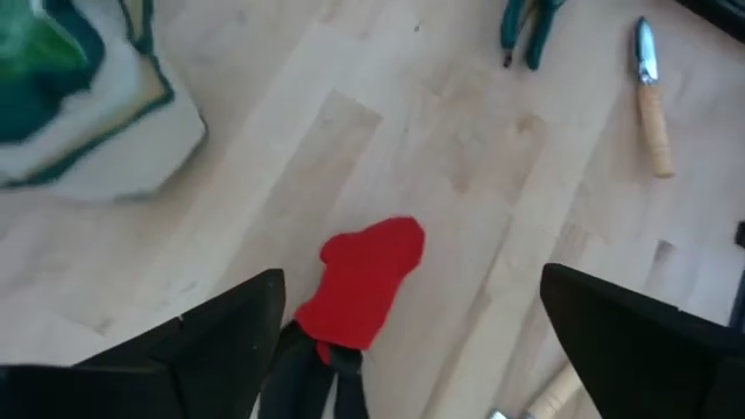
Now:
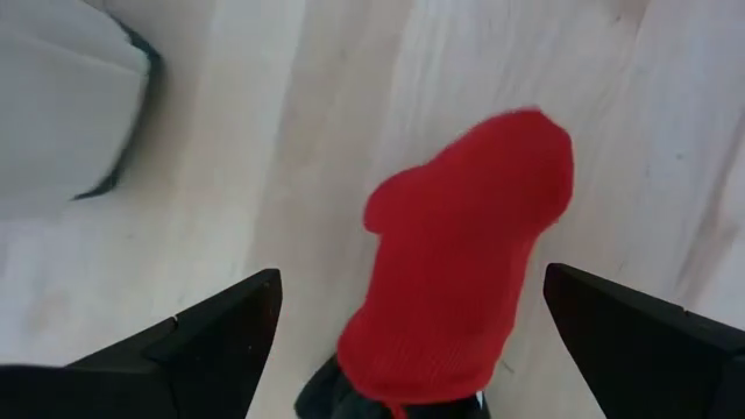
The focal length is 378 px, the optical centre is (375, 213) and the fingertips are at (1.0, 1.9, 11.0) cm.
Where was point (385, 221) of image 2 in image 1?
[332, 258]
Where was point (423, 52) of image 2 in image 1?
[365, 173]
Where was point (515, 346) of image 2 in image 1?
[379, 345]
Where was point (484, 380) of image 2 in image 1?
[366, 341]
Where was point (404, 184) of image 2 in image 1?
[346, 240]
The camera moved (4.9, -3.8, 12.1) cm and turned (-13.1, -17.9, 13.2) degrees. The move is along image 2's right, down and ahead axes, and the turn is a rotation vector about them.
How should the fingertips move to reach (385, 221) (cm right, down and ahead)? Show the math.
In image 1: (332, 258)
Lens distortion: small
Corrected for the turn = (332, 258) rotated by (13.1, 17.9, -13.2) degrees = (452, 166)
Disparity in x = 452 - 385 = 67 px
Pixels from centre = 452 - 375 = 77 px
Depth = (focal length * move right - pixels from centre * move ahead) / disparity = (378 * 4.9 - 77 * 12.1) / 67 = (1852.2 - 931.7) / 67 = 920.5 / 67 = 13.7 cm
Right of the camera = (x - centre x) * depth / focal length = (385 - 375) * 13.7 / 378 = 0.4 cm
Down from the camera = (y - centre y) * depth / focal length = (221 - 213) * 13.7 / 378 = 0.3 cm
Offset = (right, down, depth) - fingertips = (0.4, 0.3, 13.7) - (1.0, 1.9, 11.0) = (-0.6, -1.6, 2.7) cm
Between the fingers? no
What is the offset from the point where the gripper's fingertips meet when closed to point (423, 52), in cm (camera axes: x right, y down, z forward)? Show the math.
In image 1: (365, 173)
Lens distortion: small
Corrected for the turn = (365, 173) rotated by (13.1, 17.9, -13.2) degrees = (468, 68)
Disparity in x = 468 - 423 = 45 px
Pixels from centre = 468 - 375 = 93 px
Depth = (focal length * move right - pixels from centre * move ahead) / disparity = (378 * 4.9 - 93 * 12.1) / 45 = (1852.2 - 1125.3) / 45 = 726.9 / 45 = 16.2 cm
Right of the camera = (x - centre x) * depth / focal length = (423 - 375) * 16.2 / 378 = 2.1 cm
Down from the camera = (y - centre y) * depth / focal length = (52 - 213) * 16.2 / 378 = -6.9 cm
Offset = (right, down, depth) - fingertips = (2.1, -6.9, 16.2) - (1.0, 1.9, 11.0) = (1.1, -8.8, 5.2) cm
Between the fingers? no
